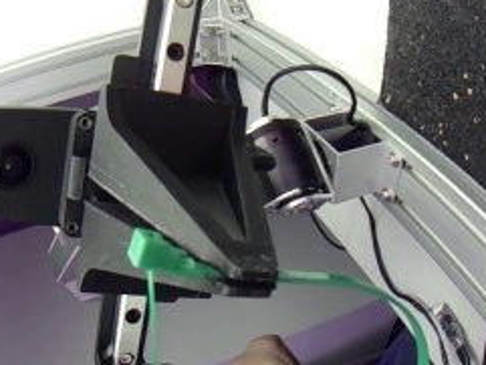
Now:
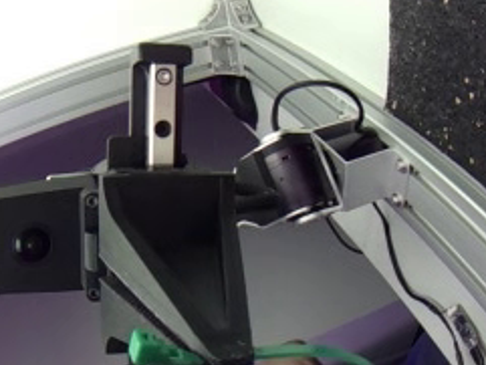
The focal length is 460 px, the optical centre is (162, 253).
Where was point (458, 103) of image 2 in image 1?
[455, 99]
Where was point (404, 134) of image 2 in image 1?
[397, 128]
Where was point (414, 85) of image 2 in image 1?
[410, 79]
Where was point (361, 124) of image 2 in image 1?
[353, 116]
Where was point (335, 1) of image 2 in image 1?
out of view
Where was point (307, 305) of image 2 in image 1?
[281, 304]
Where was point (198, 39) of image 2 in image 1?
hidden
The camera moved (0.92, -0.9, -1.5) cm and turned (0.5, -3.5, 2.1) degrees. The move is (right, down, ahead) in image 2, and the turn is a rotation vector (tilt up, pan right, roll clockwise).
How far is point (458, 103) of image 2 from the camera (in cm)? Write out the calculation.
Same point in image 1: (455, 99)
Lens distortion: too large to triangulate
Depth by eye ~ 29.5 cm
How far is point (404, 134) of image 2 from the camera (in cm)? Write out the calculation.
Same point in image 1: (397, 128)
Lens distortion: too large to triangulate
Depth by eye ~ 36.8 cm
